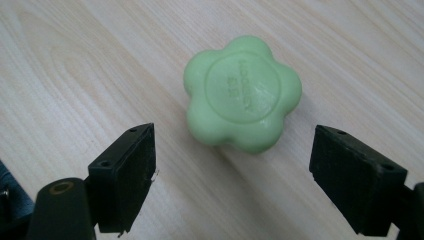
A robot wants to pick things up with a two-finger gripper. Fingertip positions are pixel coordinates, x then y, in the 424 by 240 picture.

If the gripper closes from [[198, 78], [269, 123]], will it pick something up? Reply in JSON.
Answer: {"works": false, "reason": "too_narrow"}

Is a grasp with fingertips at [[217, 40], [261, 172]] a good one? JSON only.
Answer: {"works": true}

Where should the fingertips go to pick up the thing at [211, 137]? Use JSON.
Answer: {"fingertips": [[175, 68], [293, 133]]}

